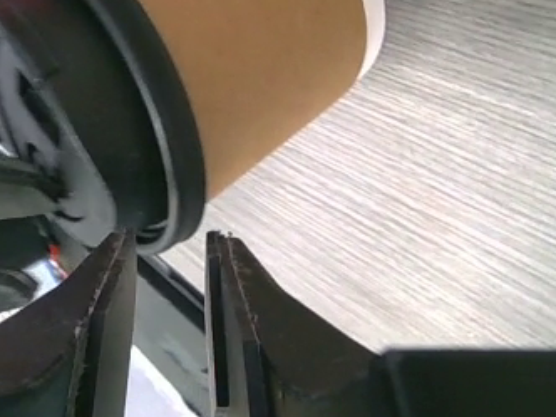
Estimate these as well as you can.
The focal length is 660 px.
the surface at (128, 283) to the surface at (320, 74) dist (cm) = 8.6
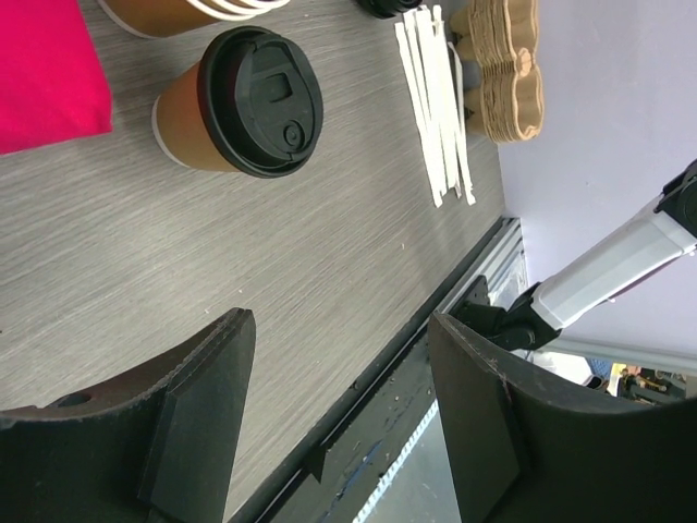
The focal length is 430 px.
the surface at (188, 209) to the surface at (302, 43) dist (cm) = 20.0
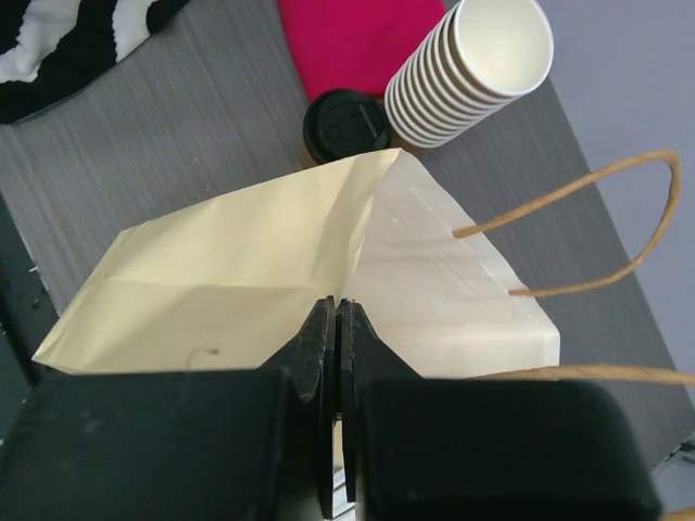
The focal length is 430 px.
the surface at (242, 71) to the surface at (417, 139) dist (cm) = 21.7
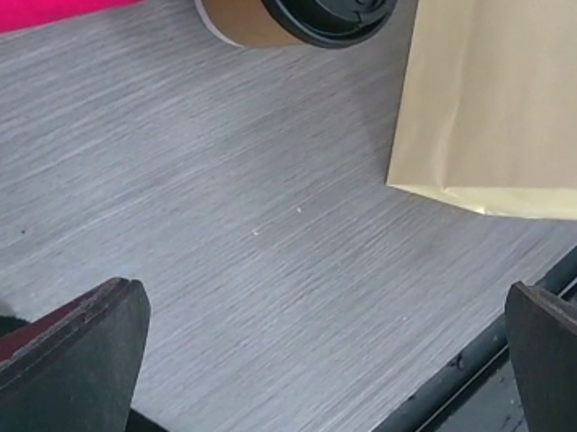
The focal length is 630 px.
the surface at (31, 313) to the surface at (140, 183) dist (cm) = 8.6
